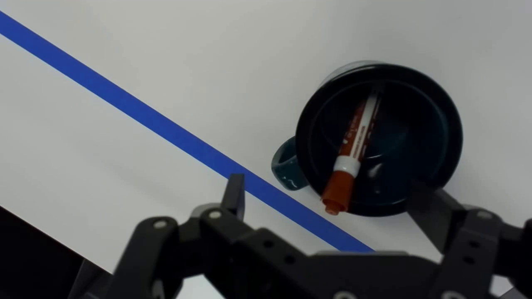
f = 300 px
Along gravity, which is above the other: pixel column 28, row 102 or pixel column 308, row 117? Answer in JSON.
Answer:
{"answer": "pixel column 308, row 117"}
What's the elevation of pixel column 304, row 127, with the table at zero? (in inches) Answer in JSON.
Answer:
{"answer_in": 3.7}
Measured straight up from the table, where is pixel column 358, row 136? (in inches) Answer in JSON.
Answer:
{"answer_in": 2.7}
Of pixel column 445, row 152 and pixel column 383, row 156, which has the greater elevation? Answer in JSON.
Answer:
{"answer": "pixel column 445, row 152"}
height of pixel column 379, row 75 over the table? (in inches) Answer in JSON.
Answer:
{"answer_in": 3.6}
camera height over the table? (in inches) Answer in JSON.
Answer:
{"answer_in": 11.2}
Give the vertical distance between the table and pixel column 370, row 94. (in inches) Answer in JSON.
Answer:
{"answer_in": 1.6}
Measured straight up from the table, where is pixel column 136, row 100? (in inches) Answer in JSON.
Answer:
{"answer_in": 0.0}
